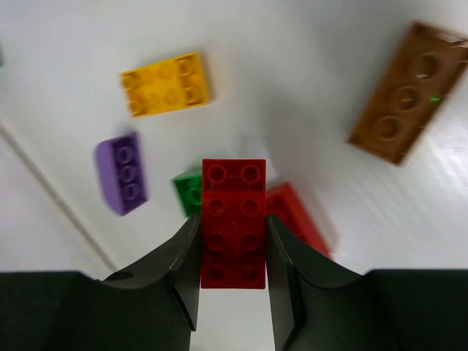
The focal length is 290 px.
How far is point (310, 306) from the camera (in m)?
0.06
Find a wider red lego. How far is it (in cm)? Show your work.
Location: (232, 191)
Opposite edges: (233, 287), (234, 159)
Apparent span = sqrt((234 - 233)^2 + (287 - 159)^2) = 128 px
Real span: about 6.1 cm
Depth = focal length * real span / apparent span = 290 * 6.1 / 128 = 13.8 cm
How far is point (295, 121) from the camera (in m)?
0.18
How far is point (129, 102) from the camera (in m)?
0.20
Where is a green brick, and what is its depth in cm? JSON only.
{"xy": [187, 183], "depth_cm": 20.6}
